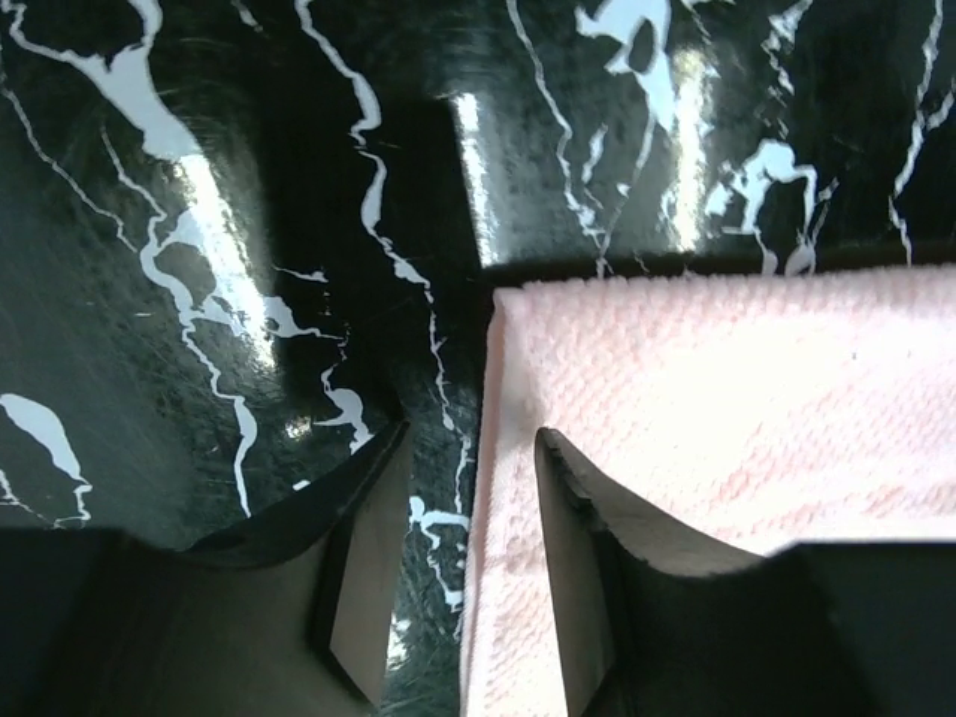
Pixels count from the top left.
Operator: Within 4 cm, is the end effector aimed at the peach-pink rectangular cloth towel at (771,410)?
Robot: No.
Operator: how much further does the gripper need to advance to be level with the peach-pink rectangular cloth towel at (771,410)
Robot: 2.0 cm.
